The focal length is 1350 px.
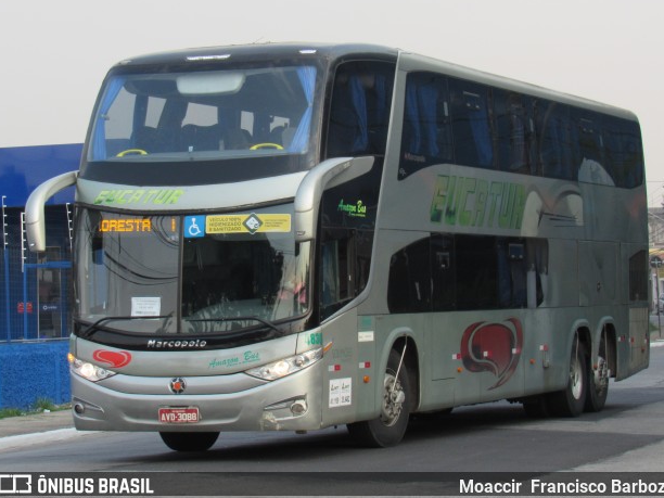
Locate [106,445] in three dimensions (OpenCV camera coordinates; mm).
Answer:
(-2826, 2465, 16920)

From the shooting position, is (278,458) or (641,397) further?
(641,397)

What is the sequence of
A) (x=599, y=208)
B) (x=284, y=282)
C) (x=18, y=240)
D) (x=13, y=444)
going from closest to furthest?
(x=284, y=282) < (x=13, y=444) < (x=599, y=208) < (x=18, y=240)

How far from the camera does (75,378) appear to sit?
1338 centimetres

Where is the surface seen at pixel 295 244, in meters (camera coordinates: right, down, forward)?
(-0.35, -0.04, 12.84)

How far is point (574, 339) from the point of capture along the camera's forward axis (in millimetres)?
19491

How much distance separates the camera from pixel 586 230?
20.0 meters

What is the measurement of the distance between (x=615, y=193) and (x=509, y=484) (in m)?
10.9

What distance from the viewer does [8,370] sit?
21521 millimetres

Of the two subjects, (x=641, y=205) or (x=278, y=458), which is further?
(x=641, y=205)

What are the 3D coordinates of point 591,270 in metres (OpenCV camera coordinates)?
(3.88, 0.32, 20.10)

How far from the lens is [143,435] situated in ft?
60.3

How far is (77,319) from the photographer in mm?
13385

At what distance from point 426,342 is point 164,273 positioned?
354 cm

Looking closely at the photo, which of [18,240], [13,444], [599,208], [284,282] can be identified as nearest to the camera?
[284,282]

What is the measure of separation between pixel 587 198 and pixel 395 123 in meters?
6.43

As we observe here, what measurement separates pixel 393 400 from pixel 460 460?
1.41 m

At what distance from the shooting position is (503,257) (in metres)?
17.3

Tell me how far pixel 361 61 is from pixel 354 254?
202 centimetres

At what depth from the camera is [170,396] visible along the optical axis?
12.8m

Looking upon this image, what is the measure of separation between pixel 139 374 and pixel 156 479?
1449mm

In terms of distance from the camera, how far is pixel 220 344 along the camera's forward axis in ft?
41.8

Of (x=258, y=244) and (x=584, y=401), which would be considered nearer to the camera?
(x=258, y=244)
